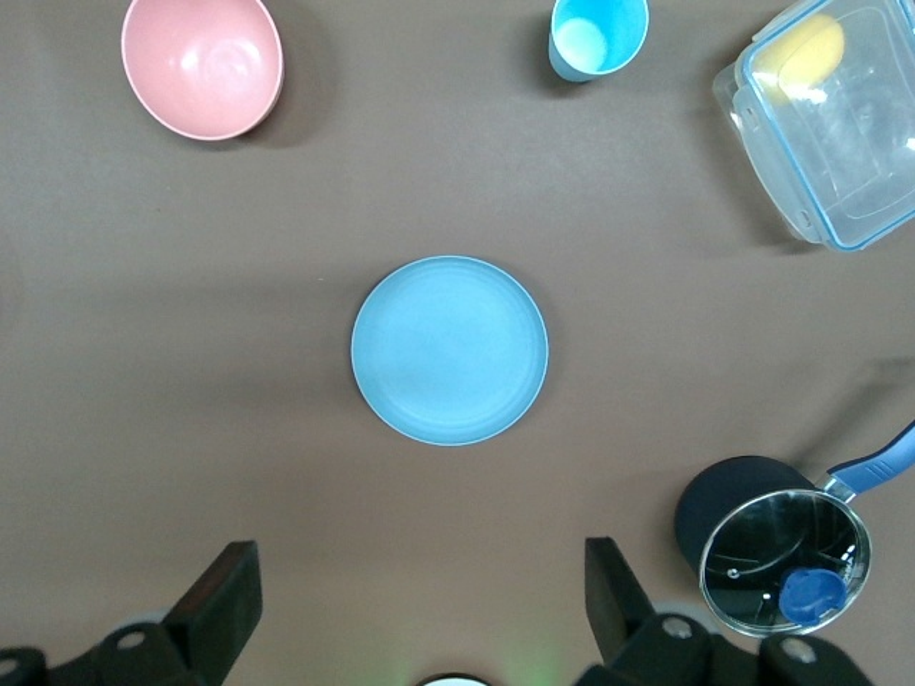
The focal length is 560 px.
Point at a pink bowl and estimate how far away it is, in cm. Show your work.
Pixel: (202, 65)
Endpoints: (125, 70), (283, 70)
Apparent size = 283 - 125 = 158 px
Real size ≈ 13.4 cm
Depth = focal length × real size / apparent size = 560 × 13.4 / 158 = 47.5 cm
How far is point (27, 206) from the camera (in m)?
0.55
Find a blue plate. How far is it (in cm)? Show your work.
Pixel: (448, 349)
Endpoints: (350, 351), (549, 351)
Apparent size = 549 - 350 = 199 px
Real size ≈ 20.5 cm
Depth = focal length × real size / apparent size = 560 × 20.5 / 199 = 57.7 cm
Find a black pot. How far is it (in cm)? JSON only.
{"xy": [772, 543], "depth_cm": 60.9}
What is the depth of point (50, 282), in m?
0.57
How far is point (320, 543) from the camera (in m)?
0.64
